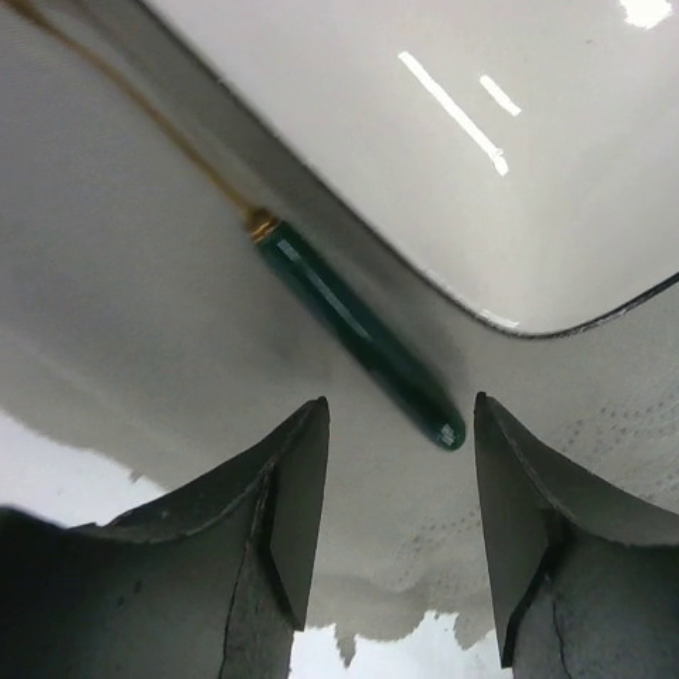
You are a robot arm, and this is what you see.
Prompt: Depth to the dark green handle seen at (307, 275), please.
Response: about 0.137 meters

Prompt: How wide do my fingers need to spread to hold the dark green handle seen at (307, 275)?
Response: about 0.011 meters

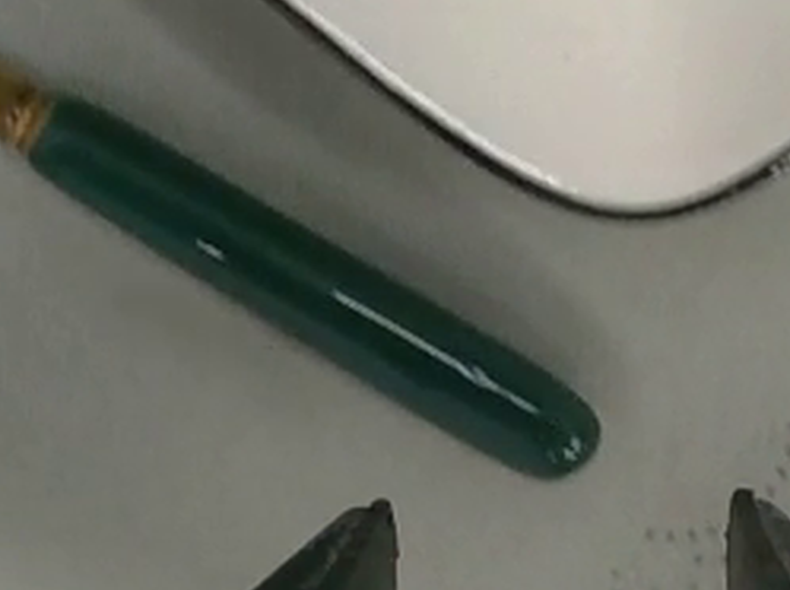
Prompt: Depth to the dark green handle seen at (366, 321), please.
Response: about 0.160 meters

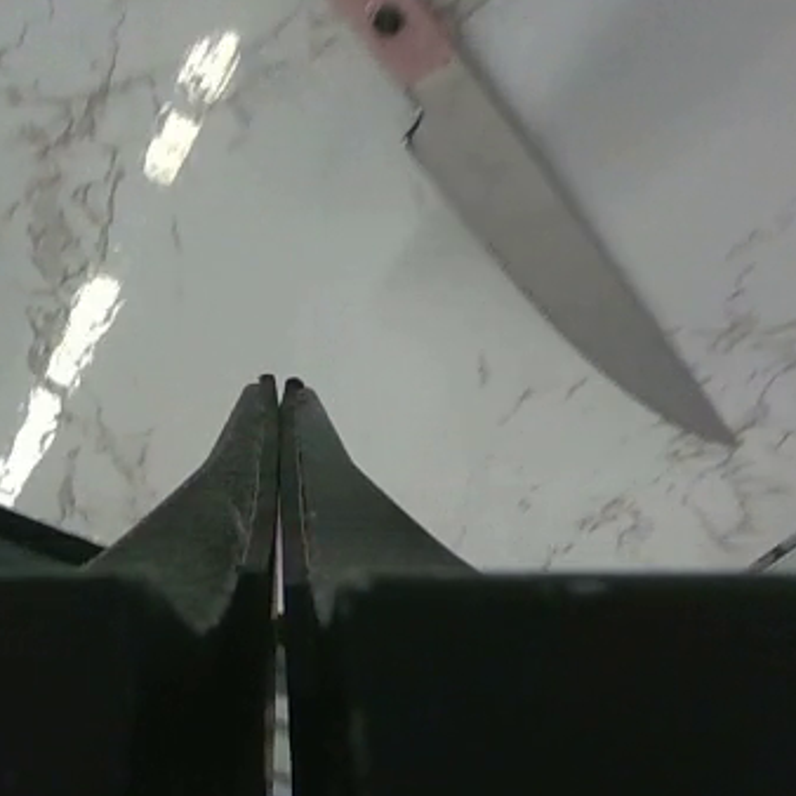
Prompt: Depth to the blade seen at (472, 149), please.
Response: about 0.172 meters

